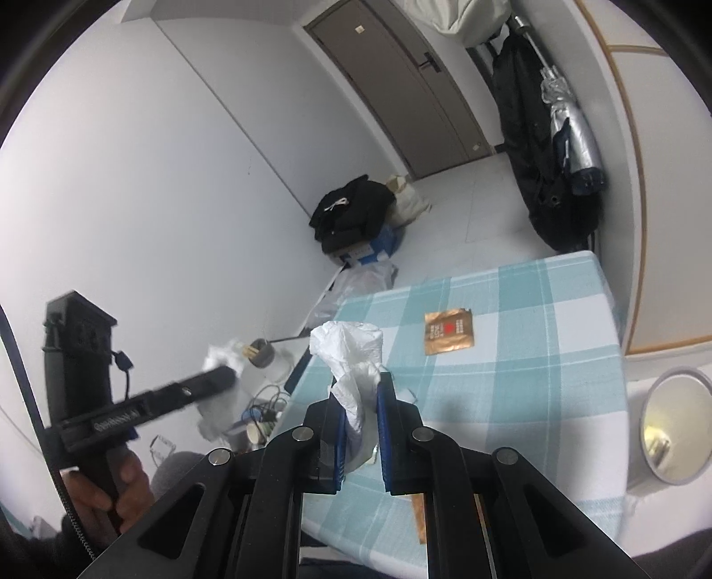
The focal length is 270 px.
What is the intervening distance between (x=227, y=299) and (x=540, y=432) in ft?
3.75

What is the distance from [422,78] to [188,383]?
2550mm

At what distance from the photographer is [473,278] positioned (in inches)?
14.42

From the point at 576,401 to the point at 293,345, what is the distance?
3.497ft

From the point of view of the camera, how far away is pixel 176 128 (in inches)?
33.12

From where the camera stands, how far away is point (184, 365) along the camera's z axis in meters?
0.88

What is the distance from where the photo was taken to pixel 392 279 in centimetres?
133.3

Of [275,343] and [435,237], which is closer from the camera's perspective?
[275,343]

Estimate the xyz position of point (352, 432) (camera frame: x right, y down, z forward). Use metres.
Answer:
(-0.004, 0.047, 0.097)

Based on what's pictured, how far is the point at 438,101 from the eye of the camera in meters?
1.78

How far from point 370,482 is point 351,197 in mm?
1301

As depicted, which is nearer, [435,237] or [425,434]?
[425,434]

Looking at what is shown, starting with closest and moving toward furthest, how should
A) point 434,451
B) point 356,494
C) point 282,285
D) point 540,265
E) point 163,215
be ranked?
point 434,451
point 356,494
point 540,265
point 163,215
point 282,285

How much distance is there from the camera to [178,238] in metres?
0.90

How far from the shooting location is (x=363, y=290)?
116.7cm

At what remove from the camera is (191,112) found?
88.8 cm

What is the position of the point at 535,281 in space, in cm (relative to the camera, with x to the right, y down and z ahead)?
(21.5, -3.3, 29.4)
